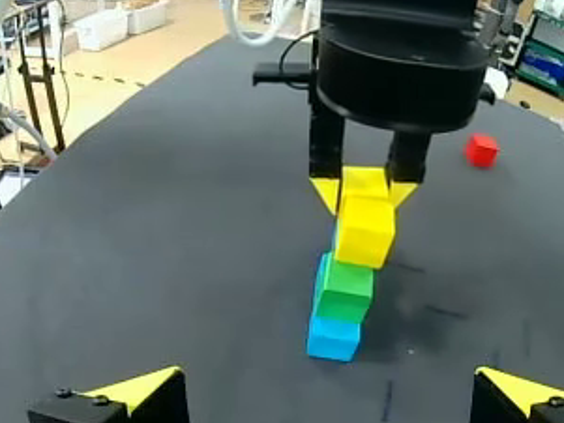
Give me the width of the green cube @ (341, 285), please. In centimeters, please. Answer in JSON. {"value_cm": 3.2}
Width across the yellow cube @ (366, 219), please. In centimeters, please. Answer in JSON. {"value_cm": 3.2}
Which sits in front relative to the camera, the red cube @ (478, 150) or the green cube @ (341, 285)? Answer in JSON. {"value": "green cube"}
